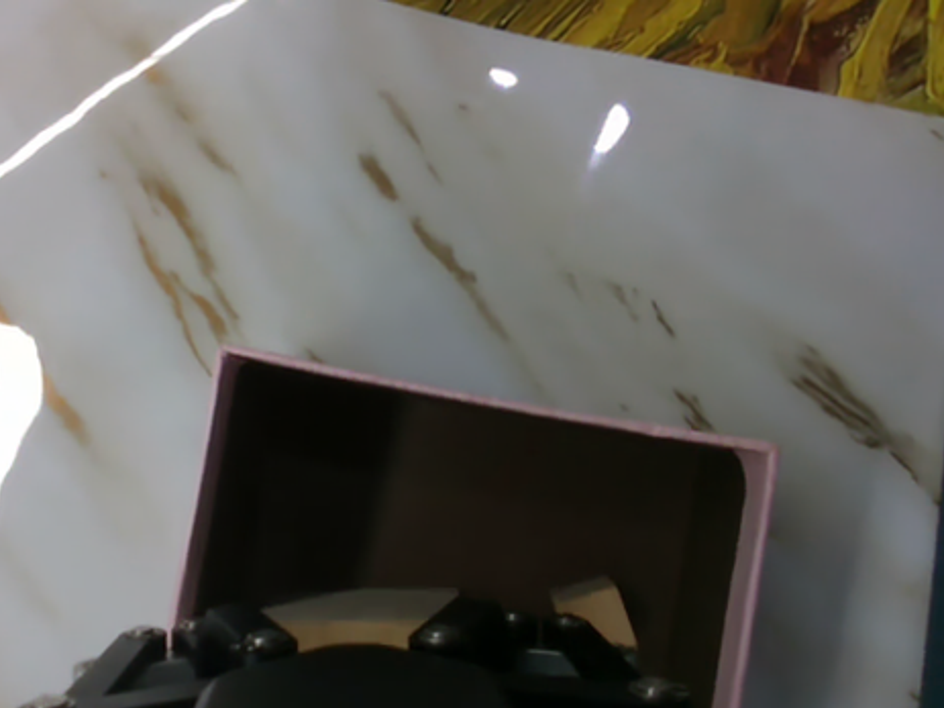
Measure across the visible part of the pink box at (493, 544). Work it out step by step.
Actual size ≈ 14.4 cm
Edge pixels: (199, 493), (756, 591)
Size in the image = √((756 - 199)² + (591 - 493)²) = 566 px
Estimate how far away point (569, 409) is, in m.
0.305
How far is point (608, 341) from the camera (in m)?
0.306
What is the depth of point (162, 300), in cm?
32.1
